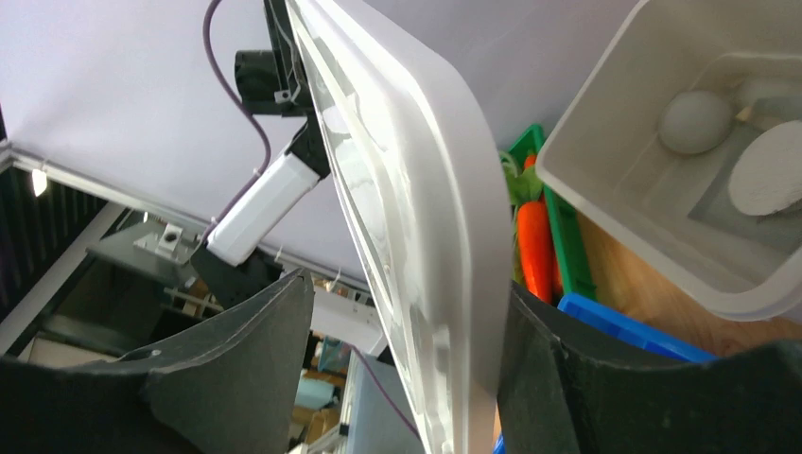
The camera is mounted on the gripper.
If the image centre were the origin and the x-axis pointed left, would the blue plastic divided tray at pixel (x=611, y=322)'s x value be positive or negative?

Negative

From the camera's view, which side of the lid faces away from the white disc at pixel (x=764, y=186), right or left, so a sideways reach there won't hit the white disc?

Left

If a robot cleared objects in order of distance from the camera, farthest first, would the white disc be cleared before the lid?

Yes

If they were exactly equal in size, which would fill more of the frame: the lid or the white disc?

The lid

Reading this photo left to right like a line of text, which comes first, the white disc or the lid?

The lid

